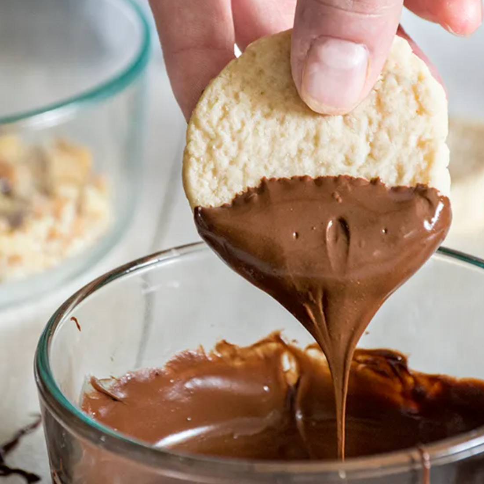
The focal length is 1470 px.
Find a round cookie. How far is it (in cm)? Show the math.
Position in the image: (307, 138)
Opposite edges: (187, 135), (446, 121)
Size in the image = √((446 − 187)² + (135 − 121)²) = 259 px
Real size ≈ 5.5 cm
Depth = focal length × real size ÷ size in the image = 1470 × 5.5 ÷ 259 = 31.2 cm
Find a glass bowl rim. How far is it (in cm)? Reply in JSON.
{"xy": [309, 468], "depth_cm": 25.9}
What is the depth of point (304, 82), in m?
0.304
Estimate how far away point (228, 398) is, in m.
0.338
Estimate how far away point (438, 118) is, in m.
0.308
